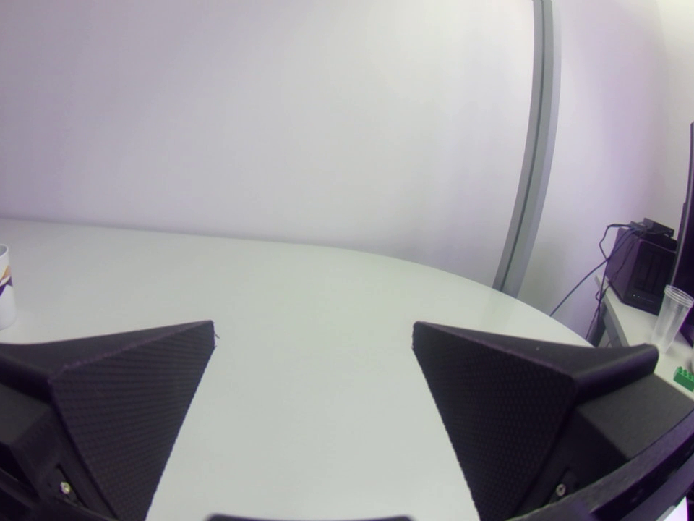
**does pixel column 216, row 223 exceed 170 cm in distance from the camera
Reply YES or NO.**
NO.

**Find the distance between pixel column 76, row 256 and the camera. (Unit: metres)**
About 0.495 m.

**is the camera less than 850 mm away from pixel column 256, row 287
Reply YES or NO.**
YES.

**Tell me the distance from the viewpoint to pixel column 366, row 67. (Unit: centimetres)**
About 68.7 cm.

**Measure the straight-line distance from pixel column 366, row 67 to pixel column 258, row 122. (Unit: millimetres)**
About 287 mm.

